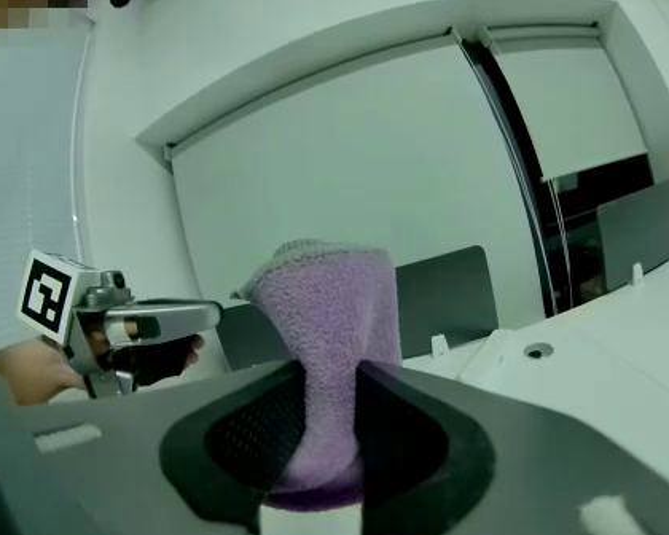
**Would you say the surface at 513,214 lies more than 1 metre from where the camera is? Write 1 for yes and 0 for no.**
0

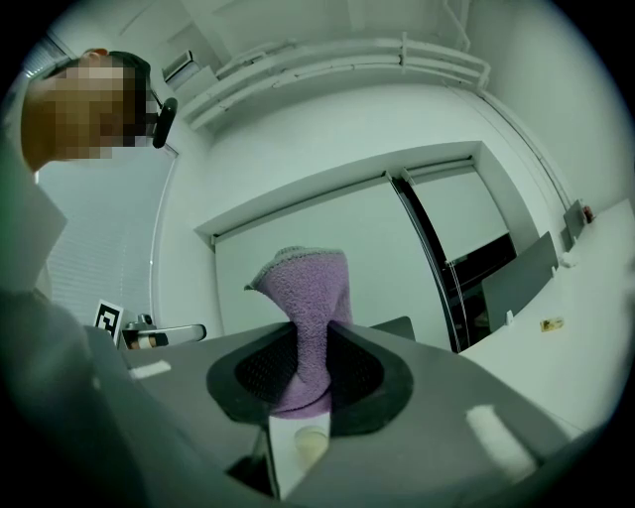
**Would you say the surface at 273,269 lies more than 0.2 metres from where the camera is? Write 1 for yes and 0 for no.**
0

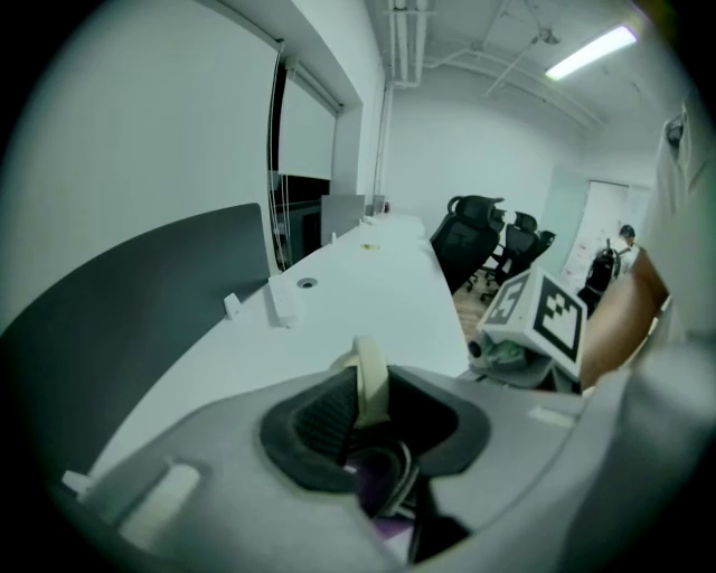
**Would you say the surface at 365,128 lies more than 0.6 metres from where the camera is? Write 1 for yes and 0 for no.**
1

